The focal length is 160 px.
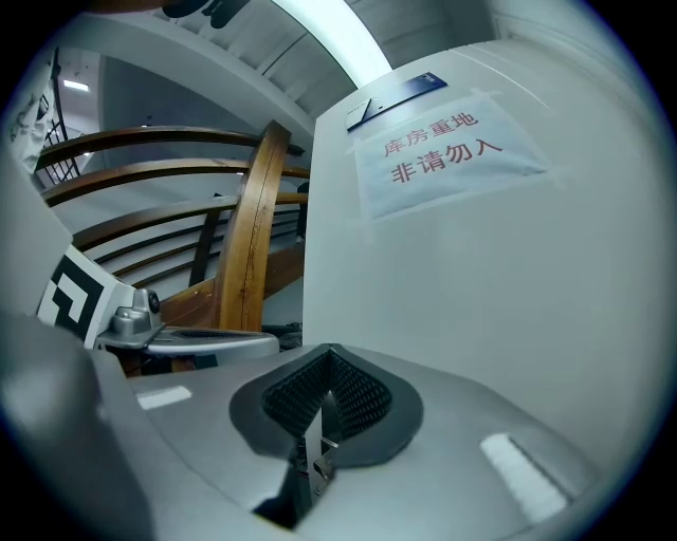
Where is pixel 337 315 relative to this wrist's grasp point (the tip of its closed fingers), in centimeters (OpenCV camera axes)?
(0.6, 2.6, 15.4)

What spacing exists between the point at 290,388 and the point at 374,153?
385 millimetres

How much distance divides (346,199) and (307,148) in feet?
3.595

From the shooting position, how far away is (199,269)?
1.390 metres

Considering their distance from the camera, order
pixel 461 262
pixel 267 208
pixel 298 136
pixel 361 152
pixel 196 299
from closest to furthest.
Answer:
pixel 461 262
pixel 361 152
pixel 196 299
pixel 267 208
pixel 298 136

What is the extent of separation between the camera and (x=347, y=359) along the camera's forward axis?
3.25 inches

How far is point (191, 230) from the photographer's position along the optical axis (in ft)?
4.445

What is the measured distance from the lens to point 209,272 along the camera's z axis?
4.887 feet

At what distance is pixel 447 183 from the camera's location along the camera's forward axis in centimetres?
19.3

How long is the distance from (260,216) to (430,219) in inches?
26.34

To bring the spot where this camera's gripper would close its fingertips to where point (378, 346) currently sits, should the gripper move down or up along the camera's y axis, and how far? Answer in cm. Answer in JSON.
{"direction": "down", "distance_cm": 5.7}

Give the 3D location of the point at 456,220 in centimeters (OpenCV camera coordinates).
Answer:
(15.7, -6.4, 18.1)

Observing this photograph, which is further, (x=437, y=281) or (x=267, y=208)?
(x=267, y=208)

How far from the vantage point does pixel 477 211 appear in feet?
0.539

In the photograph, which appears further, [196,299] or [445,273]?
[196,299]

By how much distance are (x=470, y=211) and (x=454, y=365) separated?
0.638 feet

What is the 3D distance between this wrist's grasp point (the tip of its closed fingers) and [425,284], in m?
0.150

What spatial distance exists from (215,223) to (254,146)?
1.299m

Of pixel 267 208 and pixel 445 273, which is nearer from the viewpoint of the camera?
pixel 445 273

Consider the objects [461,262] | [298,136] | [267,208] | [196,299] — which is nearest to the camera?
[461,262]

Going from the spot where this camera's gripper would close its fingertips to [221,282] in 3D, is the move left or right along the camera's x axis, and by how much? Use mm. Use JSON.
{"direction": "left", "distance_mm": 398}

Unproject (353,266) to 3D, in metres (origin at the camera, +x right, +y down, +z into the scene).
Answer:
(0.025, -0.002, 0.263)

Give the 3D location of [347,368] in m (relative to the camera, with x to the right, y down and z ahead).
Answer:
(0.005, 0.056, 0.081)

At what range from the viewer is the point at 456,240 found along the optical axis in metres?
0.177

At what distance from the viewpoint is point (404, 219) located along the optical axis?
22.7cm

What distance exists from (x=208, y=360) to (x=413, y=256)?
0.240 meters

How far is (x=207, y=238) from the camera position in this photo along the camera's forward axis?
1.510 m
